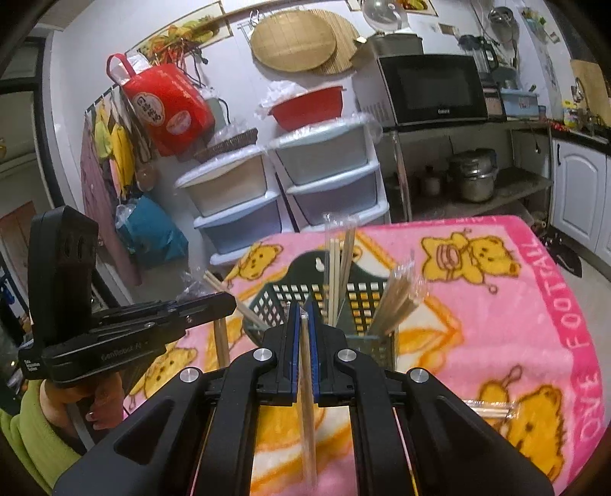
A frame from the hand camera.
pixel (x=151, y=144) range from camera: 89cm
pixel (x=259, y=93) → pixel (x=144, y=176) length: 65cm
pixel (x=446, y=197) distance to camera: 93cm
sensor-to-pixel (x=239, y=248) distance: 87cm
